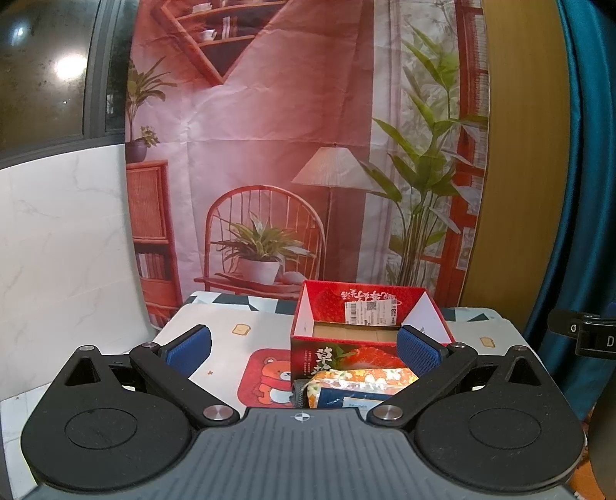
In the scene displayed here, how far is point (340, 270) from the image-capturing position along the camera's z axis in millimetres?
946

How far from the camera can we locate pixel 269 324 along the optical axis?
72.3cm

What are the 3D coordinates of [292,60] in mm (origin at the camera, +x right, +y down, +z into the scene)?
(-28, -593, 704)

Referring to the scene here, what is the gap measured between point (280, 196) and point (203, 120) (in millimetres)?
359

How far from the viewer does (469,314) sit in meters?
0.77

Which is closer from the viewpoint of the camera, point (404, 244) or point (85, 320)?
point (404, 244)

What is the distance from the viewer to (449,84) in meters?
0.66

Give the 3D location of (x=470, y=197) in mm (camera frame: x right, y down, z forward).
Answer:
(538, -200, 786)

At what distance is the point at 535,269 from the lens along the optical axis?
697 millimetres

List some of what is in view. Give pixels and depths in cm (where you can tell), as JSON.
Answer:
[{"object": "floral soft pack", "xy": [362, 381], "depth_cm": 42.8}, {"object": "dark blue pack", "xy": [347, 400], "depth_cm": 39.4}, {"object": "red strawberry box", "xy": [366, 335]}]

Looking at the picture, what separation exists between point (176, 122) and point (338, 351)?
0.86m

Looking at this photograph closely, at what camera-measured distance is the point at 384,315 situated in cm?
68.6

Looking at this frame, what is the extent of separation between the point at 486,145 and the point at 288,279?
801mm

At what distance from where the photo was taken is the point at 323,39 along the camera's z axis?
0.66 m

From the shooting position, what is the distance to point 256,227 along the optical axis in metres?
0.92

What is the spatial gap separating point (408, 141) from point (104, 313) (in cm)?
144.0

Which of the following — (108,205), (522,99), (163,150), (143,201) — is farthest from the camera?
(108,205)

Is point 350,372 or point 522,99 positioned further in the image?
point 522,99
